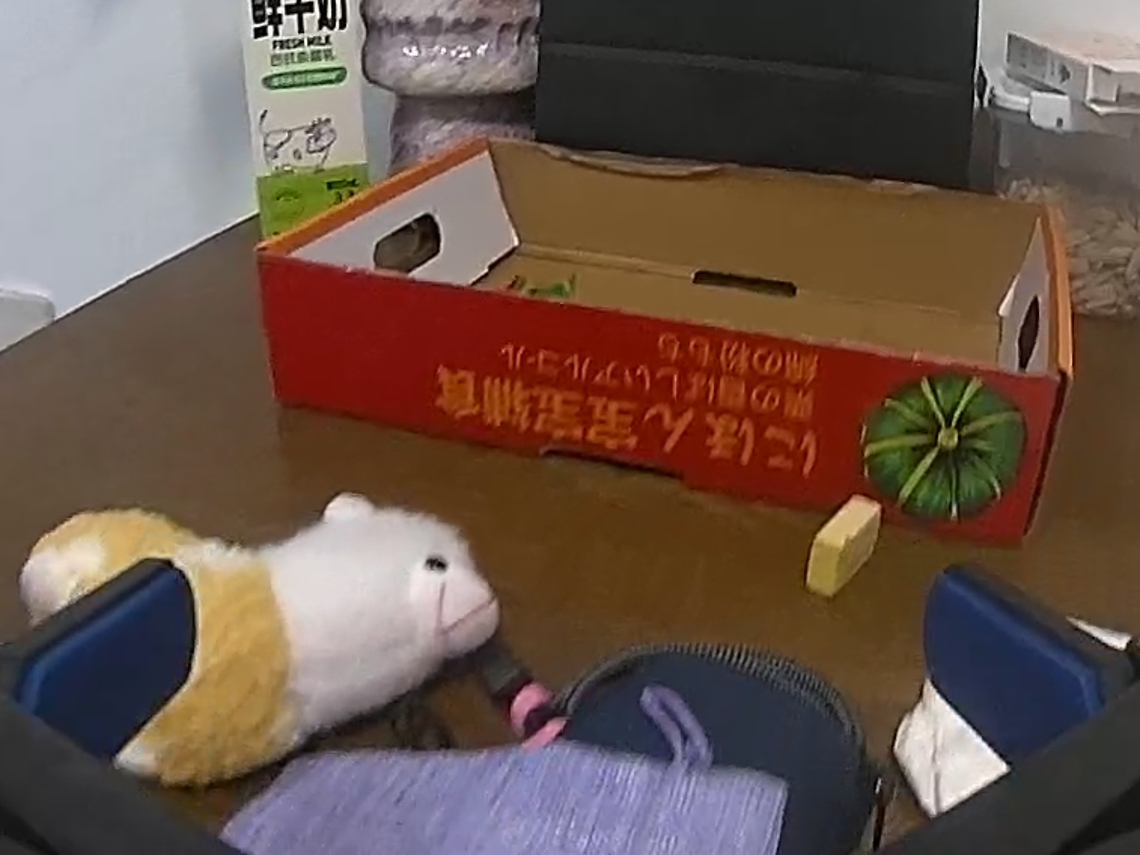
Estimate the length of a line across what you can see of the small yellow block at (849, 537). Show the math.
Real size: about 3.8 cm
Edge pixels: (806, 590), (878, 503)
Size in the image = sqrt((878 - 806)^2 + (590 - 503)^2) = 113 px
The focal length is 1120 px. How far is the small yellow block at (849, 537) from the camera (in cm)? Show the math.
Depth = focal length * real size / size in the image = 1120 * 3.8 / 113 = 37.7 cm
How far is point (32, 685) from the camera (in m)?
0.09
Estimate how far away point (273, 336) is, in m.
0.48
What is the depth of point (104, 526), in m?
0.30
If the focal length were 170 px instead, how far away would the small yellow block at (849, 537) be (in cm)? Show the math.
Depth = focal length * real size / size in the image = 170 * 3.8 / 113 = 5.7 cm
